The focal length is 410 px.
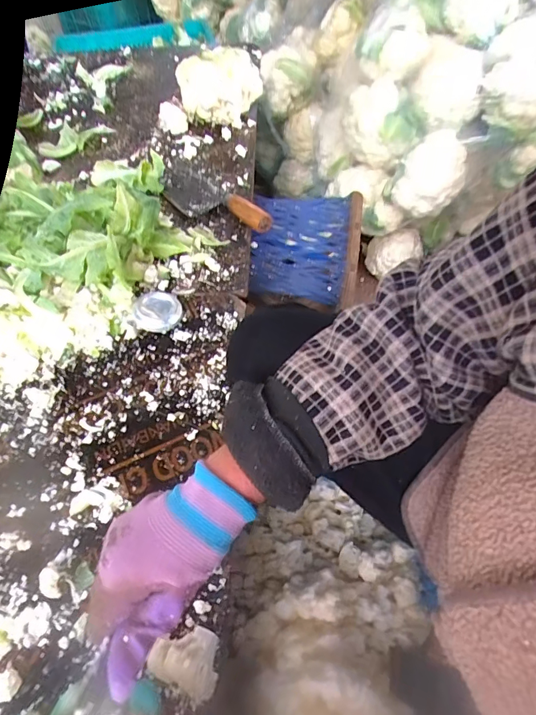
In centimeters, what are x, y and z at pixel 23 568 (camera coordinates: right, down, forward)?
(-23.3, 20.1, 39.6)

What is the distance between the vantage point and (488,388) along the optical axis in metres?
0.321

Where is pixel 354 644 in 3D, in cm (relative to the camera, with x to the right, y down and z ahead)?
(9.9, 32.7, 47.3)

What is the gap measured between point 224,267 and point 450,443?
0.413 meters

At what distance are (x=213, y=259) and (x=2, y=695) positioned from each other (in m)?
0.545

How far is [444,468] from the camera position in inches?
14.86

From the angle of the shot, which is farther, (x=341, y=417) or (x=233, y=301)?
(x=233, y=301)

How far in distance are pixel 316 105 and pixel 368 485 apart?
1301 mm

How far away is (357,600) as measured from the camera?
1.675 feet

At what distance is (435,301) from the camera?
0.296 meters

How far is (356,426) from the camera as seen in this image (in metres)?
0.329

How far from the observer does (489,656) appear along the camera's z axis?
19.3cm

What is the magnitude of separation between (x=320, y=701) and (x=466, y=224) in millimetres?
1012

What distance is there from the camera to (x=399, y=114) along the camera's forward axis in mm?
909

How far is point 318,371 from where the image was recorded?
344mm

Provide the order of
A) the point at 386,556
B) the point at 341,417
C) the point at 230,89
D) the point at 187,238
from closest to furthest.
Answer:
the point at 341,417, the point at 386,556, the point at 187,238, the point at 230,89

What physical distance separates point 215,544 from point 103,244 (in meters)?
0.423

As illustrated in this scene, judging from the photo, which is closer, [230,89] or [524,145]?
[524,145]

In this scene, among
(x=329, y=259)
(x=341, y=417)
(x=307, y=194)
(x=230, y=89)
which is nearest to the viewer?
(x=341, y=417)

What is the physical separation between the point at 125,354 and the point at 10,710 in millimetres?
356

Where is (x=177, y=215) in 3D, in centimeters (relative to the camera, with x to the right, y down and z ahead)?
(-16.3, -25.6, 74.9)

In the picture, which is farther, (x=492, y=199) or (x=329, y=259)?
(x=492, y=199)

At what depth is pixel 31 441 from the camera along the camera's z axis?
47.6cm
